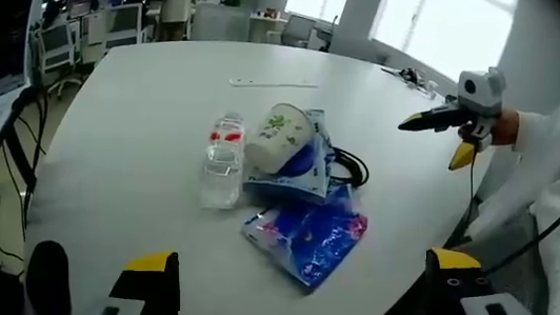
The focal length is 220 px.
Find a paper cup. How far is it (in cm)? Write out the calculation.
Pixel: (287, 130)
Opposite edges: (252, 163), (304, 111)
Size in the image = sqrt((304 - 252)^2 + (163 - 111)^2) = 74 px
Real size ≈ 10.0 cm
Depth = focal length * real size / size in the image = 220 * 10.0 / 74 = 29.7 cm
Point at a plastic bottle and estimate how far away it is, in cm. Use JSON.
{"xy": [222, 166], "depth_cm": 24.4}
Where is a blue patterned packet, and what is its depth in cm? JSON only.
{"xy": [308, 238], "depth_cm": 24.1}
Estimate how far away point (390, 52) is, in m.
2.484
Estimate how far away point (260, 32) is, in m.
3.255
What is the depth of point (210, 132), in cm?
36.5
